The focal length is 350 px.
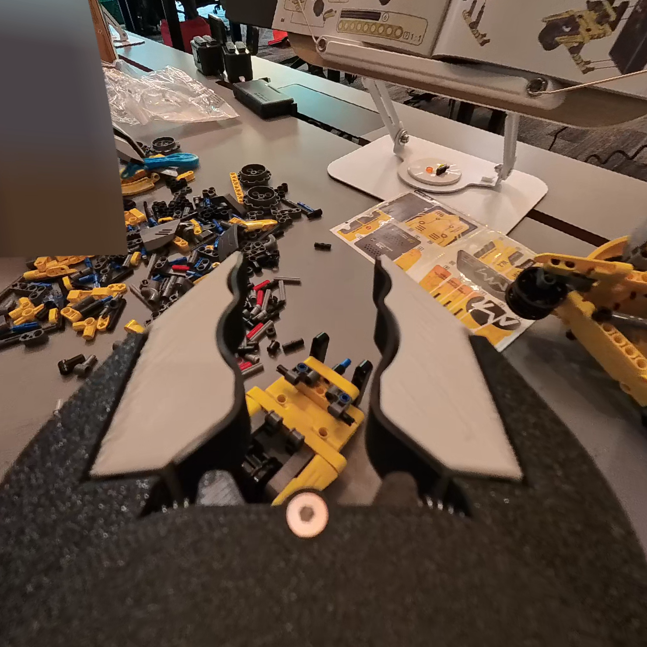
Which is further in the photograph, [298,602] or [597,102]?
[597,102]

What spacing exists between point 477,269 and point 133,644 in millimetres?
325

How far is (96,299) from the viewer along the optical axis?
28.4 centimetres

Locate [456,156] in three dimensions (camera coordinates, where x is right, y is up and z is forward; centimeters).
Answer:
(17.5, 22.2, 44.9)

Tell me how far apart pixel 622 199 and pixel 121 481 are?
1.723 feet

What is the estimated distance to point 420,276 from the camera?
311mm

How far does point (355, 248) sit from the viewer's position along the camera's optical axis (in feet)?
1.10

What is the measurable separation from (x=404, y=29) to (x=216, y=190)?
0.812ft

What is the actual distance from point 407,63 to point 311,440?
28.7cm

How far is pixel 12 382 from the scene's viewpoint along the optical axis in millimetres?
240

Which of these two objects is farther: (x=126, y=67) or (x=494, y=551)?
(x=126, y=67)

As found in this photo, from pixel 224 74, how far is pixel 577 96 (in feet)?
2.27

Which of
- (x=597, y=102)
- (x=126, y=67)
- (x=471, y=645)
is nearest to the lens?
(x=471, y=645)

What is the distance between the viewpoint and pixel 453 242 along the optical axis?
13.24 inches

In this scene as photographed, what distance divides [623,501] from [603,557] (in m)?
0.20

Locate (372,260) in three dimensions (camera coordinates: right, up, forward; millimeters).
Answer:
(44, 61, 324)

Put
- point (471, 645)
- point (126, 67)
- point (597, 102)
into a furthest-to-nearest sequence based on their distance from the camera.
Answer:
point (126, 67) → point (597, 102) → point (471, 645)

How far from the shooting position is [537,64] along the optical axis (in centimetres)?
21.8

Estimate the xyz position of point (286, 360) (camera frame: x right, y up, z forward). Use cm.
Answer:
(-2.7, -2.5, 25.6)

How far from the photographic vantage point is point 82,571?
49 millimetres

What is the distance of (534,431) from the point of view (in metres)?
0.07

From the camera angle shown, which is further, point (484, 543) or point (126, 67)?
point (126, 67)

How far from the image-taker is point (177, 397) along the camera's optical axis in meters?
0.08
